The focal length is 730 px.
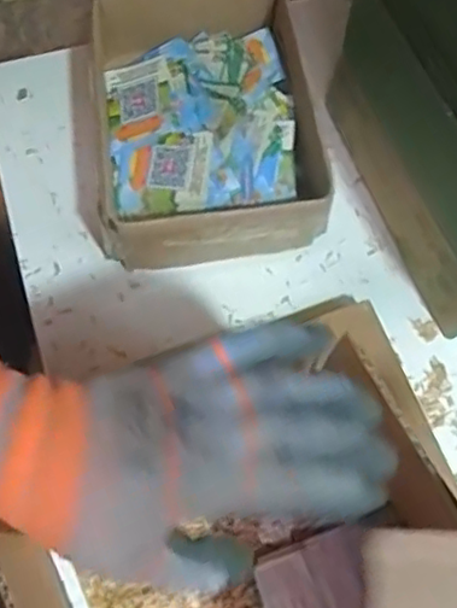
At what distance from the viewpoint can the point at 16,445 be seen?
307 millimetres

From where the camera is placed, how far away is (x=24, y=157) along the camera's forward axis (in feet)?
2.175

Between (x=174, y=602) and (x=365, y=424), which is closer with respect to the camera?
(x=365, y=424)

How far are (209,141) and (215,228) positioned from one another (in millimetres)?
84

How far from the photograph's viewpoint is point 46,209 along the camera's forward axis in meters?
0.637

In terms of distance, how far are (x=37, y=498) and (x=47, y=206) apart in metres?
0.383

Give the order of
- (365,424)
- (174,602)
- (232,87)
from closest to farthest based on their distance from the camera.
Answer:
(365,424)
(174,602)
(232,87)

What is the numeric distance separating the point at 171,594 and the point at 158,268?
0.268 m

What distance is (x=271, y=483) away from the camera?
312mm

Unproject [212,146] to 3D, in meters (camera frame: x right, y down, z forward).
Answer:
(-0.013, -0.132, 0.599)

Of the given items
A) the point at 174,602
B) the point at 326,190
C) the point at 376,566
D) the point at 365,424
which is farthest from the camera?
the point at 326,190

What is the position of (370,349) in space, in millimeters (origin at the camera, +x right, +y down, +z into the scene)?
(113, 34, 599)

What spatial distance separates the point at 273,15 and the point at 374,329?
0.304 metres

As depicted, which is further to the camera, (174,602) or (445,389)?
(445,389)

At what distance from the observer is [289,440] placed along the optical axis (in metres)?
0.321

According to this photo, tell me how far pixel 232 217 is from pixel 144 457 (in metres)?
0.292

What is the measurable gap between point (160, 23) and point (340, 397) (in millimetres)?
447

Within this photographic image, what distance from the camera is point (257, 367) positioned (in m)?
0.340

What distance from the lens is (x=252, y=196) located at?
59.5 cm

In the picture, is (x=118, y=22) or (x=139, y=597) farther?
(x=118, y=22)

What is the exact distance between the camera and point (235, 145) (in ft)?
1.980

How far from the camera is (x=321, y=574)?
17.02 inches

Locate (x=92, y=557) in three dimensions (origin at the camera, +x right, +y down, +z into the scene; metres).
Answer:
(-0.054, 0.099, 0.305)
